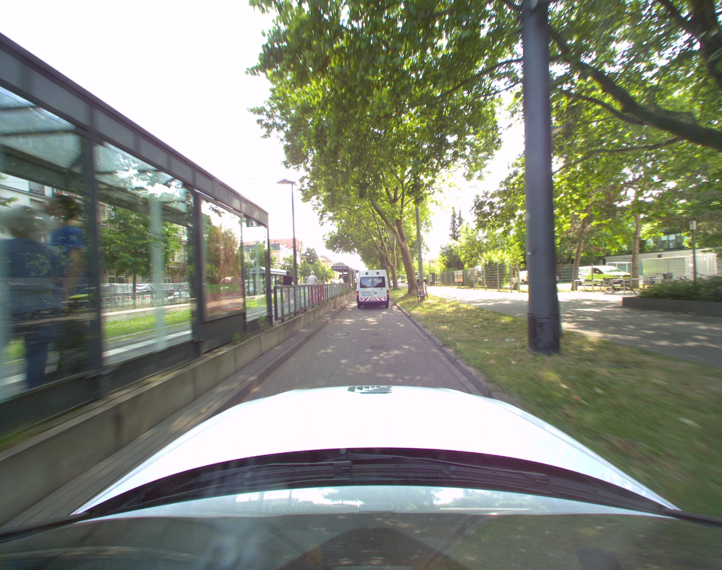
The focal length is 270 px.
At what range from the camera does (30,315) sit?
204 cm

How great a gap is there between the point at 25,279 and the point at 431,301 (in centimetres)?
1570

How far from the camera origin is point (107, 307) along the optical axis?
2518mm

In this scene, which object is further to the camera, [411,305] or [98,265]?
[411,305]

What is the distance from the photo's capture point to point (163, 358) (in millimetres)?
3186

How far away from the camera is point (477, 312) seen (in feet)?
32.7

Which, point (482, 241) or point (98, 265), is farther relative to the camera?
point (482, 241)

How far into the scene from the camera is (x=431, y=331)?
7710mm

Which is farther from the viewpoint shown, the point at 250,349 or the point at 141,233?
the point at 141,233

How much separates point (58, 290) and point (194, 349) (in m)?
1.68

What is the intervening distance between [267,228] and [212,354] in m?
3.53

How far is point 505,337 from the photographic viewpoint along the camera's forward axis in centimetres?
617

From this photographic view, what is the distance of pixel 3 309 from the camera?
6.72 ft

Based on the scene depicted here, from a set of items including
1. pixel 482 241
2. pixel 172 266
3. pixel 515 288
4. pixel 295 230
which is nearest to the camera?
pixel 295 230

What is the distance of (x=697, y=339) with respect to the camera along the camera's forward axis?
485 centimetres

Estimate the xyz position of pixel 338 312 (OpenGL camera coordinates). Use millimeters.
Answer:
(-1429, -1482, -13889)

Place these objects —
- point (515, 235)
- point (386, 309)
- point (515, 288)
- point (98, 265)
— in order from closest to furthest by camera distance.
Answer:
point (98, 265) → point (386, 309) → point (515, 288) → point (515, 235)

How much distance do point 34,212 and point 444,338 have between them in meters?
6.57

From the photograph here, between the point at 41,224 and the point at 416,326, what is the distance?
861 centimetres

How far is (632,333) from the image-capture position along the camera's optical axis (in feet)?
18.2

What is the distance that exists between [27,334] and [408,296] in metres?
19.5

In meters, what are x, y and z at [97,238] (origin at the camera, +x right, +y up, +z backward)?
(-2.51, 0.41, -2.53)

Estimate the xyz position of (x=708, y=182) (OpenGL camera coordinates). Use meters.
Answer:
(10.08, 2.95, -7.96)
